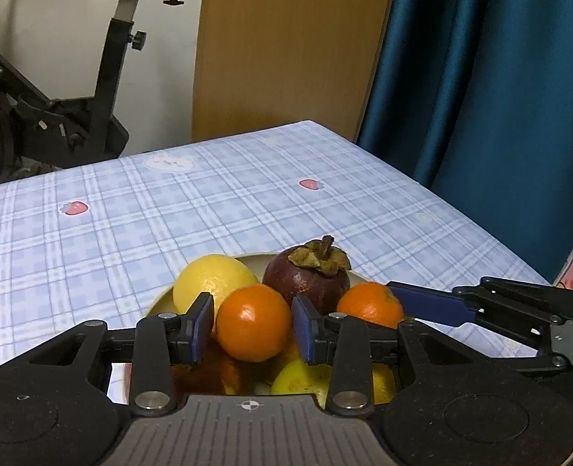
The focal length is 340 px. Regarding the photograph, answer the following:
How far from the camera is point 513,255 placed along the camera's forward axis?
14.52 inches

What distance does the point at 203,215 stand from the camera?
12.39 inches

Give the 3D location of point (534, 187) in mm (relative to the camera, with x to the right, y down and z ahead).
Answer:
(351, -58, 374)

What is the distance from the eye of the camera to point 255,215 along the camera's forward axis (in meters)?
0.330

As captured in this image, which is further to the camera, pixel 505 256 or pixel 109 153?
pixel 109 153

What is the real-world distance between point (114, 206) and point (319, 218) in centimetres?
20.9

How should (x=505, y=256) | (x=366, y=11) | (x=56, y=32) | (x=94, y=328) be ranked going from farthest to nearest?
(x=56, y=32) > (x=366, y=11) > (x=505, y=256) > (x=94, y=328)

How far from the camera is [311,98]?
1.837 ft

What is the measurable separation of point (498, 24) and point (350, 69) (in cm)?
27.7

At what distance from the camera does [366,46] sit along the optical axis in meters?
0.508

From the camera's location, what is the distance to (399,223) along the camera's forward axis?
0.367m

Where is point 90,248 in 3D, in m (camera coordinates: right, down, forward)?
(-0.165, 0.015, 0.250)

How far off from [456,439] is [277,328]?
0.100 meters

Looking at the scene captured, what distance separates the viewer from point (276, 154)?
0.448 m

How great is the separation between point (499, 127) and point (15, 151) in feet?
4.159

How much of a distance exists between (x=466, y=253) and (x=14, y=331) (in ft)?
1.441

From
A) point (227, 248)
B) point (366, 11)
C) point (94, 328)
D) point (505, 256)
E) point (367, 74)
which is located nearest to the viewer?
point (94, 328)

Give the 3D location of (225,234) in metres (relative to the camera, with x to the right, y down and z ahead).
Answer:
(-0.055, 0.001, 0.300)

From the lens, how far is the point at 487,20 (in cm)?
34.2

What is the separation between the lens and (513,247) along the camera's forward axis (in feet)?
1.377

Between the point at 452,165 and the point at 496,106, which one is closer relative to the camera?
the point at 496,106

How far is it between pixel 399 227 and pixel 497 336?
0.162 meters

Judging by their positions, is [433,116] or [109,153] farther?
[109,153]
